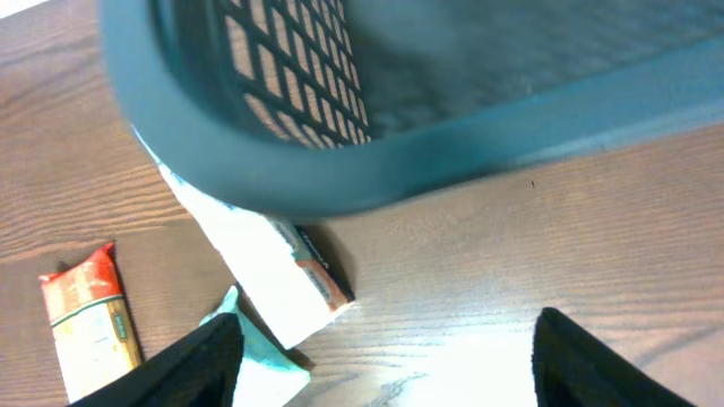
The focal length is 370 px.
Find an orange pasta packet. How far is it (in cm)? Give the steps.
Pixel: (96, 345)
Opposite edges: (53, 331), (127, 313)
Span in pixels = sqrt((127 - 53)**2 + (331 - 313)**2) = 76 px
Physical span ~ 7.8 cm
Depth = focal length * physical span / span in pixels = 370 * 7.8 / 76 = 38.0 cm
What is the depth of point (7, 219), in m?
0.472
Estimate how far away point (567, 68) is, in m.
0.312
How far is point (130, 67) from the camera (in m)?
0.099
